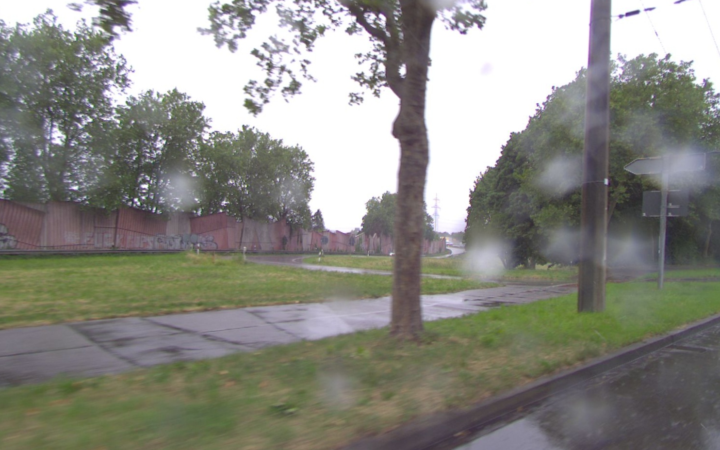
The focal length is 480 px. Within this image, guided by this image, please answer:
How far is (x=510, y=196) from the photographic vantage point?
161 feet

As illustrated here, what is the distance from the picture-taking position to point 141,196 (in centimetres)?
4488

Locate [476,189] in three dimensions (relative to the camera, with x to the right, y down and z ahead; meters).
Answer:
(16.77, -4.90, 70.97)

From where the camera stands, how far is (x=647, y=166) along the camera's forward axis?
1832cm

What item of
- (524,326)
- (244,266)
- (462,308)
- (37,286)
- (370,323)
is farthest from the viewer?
(244,266)

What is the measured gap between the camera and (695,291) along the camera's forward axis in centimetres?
1522

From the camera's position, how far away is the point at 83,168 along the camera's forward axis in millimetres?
39021

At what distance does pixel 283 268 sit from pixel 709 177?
36.8 metres

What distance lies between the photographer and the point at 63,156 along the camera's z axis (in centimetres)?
3825

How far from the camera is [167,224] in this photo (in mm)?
50121

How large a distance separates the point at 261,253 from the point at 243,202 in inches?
285

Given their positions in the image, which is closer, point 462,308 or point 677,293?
point 462,308

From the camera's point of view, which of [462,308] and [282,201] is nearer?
[462,308]

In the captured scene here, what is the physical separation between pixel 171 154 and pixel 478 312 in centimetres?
4289

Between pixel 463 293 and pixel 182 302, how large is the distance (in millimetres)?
9005

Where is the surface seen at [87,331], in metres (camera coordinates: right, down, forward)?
(-4.22, 1.59, 7.17)

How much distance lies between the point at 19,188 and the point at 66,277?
1059 inches

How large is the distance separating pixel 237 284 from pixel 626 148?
32978 mm

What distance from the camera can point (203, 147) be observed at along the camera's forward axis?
178ft

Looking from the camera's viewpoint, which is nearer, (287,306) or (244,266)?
(287,306)

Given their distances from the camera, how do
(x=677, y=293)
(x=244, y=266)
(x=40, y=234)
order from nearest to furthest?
(x=677, y=293), (x=244, y=266), (x=40, y=234)

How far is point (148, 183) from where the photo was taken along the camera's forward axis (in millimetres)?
46153

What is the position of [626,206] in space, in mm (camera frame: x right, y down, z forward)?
(21881, -1423, 41110)
